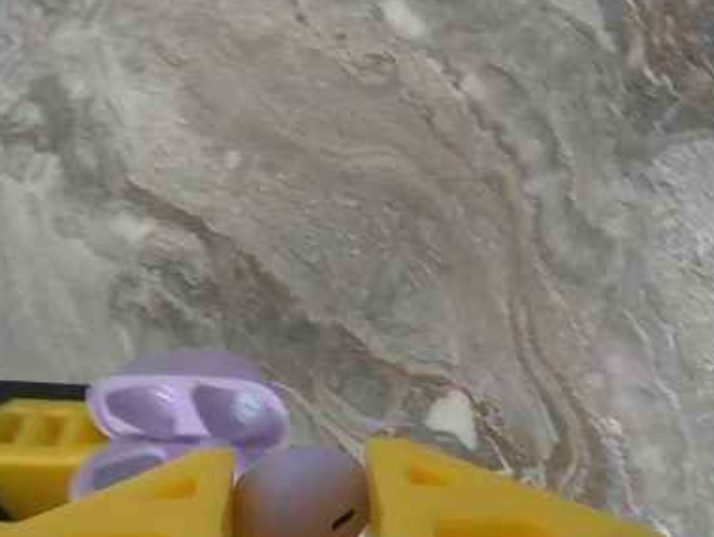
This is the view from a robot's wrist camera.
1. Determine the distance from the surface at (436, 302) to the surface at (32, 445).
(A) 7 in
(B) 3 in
(A)
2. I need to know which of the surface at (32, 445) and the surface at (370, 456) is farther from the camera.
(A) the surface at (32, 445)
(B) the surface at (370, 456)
(A)
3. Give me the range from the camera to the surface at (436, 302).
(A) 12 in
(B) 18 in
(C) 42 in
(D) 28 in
(A)
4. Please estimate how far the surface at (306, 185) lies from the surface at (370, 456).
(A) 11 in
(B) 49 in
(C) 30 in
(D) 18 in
(A)
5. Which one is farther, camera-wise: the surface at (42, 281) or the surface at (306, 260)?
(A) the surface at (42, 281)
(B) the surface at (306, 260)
(A)
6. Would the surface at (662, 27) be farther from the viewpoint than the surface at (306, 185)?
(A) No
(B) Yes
(A)
